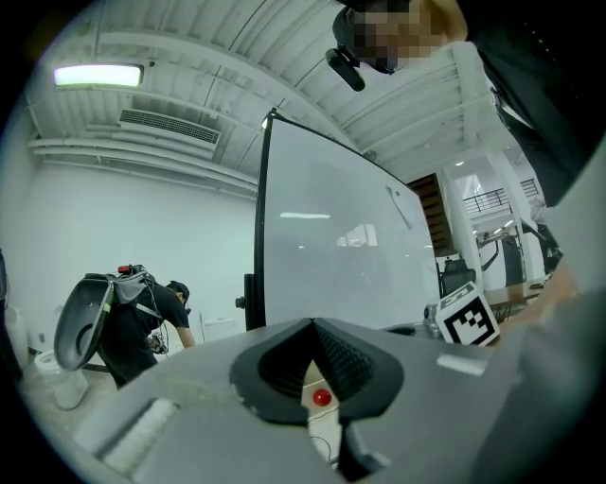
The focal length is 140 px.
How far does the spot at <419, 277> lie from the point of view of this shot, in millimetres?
650 millimetres
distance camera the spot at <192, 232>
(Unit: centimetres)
172.2 centimetres
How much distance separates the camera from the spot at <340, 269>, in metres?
0.394 metres
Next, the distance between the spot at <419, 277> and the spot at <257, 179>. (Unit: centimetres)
218.2 centimetres
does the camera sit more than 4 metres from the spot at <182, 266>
No
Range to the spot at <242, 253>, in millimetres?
2088 millimetres
